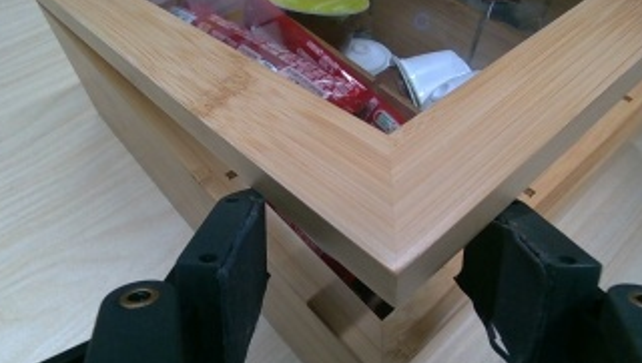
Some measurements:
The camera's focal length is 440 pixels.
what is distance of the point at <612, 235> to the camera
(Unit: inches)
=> 8.5 inches
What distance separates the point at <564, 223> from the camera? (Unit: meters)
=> 0.220 meters
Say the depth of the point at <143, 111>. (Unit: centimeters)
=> 16.1 centimeters
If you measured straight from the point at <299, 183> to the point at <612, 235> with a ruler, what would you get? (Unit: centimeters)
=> 20.3 centimeters
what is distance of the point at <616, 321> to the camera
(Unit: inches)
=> 2.3 inches
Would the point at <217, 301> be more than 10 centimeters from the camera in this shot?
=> Nope
